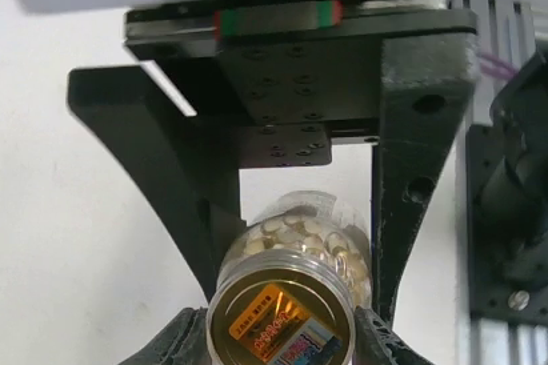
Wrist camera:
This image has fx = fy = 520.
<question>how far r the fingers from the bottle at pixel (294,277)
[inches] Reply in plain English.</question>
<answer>Estimated at 0.8 inches.</answer>
